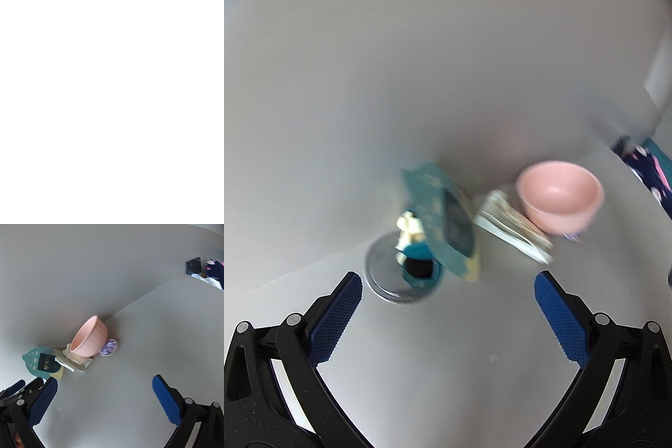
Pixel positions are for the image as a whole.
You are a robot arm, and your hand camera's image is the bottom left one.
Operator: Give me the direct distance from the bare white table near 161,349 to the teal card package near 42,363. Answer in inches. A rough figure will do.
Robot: 10 in
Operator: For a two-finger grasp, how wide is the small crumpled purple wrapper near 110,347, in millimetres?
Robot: 25 mm
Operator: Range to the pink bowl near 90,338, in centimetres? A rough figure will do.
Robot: 21 cm
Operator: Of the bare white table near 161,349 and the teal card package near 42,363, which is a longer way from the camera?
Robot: the teal card package
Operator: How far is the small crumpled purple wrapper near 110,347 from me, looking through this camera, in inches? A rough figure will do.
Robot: 9 in
